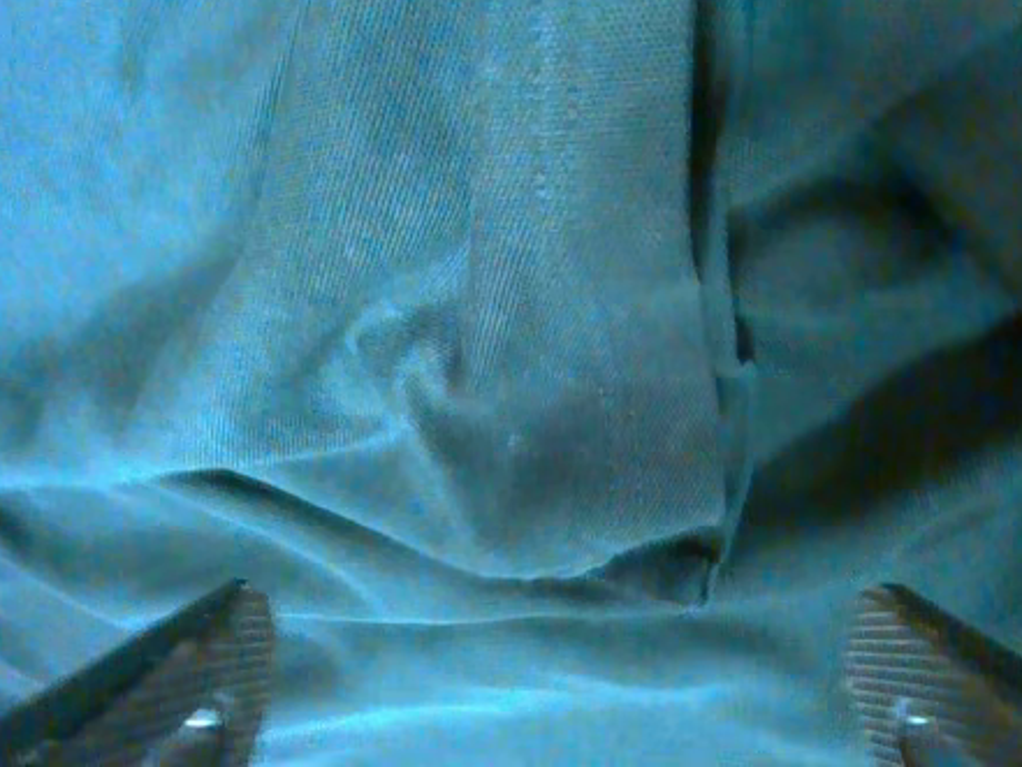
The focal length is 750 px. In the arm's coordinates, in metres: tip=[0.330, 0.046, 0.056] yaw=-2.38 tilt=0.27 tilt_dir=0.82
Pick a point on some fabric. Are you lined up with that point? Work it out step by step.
Fabric: at (749, 191)
Where the gripper would land: (629, 434)
Offset right in the image ≈ 0.016 m
Offset up in the image ≈ 0.041 m
Image right, in the arm's axes = (cos(yaw), sin(yaw)) = (cos(-2.38), sin(-2.38)) = (-0.724, -0.690)
Image up, in the arm's axes = (-sin(yaw), cos(yaw)) = (0.690, -0.724)
Move = offset right * image right + offset up * image up = 0.016 * (-0.724, -0.690) + 0.041 * (0.690, -0.724) = (0.017, -0.041) m
Goal = tip + move = (0.330, 0.046) + (0.017, -0.041) = (0.347, 0.005) m
Length of the move = sqrt(0.017^2 + (-0.041)^2) = 0.044 m
Lined up (within 0.02 m)? 0.044 >= 0.02, so no
